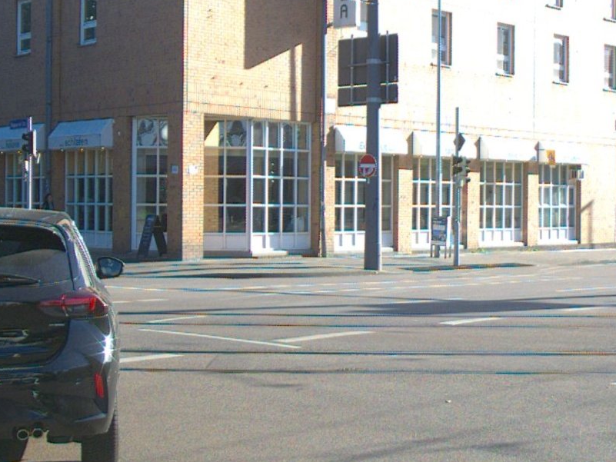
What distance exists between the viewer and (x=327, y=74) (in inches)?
1486

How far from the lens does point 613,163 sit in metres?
50.7

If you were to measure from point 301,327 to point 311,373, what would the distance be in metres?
4.28

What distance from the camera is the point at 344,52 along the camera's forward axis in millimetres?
34709

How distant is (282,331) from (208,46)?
2024 centimetres

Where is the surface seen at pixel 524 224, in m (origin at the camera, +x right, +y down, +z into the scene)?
(8.11, -0.25, 46.25)

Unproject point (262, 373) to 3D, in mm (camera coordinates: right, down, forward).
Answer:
(-410, 1243, 11431)

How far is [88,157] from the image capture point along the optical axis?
38.0 m

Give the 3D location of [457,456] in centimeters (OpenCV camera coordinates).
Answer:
(92, 132, 762)

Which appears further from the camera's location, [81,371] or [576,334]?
[576,334]

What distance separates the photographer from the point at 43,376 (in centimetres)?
647

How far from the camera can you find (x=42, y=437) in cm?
663

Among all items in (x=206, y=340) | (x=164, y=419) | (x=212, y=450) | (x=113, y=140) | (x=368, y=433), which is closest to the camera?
(x=212, y=450)

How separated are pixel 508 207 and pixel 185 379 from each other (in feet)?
120

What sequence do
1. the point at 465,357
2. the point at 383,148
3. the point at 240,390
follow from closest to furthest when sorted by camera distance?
1. the point at 240,390
2. the point at 465,357
3. the point at 383,148

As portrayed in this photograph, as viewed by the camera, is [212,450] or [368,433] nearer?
[212,450]

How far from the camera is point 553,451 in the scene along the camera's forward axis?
7707 mm

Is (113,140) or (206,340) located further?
(113,140)

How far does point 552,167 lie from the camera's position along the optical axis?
4771 cm

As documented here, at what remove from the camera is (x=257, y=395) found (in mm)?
10103

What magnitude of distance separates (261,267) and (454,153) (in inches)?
486

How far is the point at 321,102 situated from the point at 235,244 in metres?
5.04

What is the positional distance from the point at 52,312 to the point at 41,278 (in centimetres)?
21
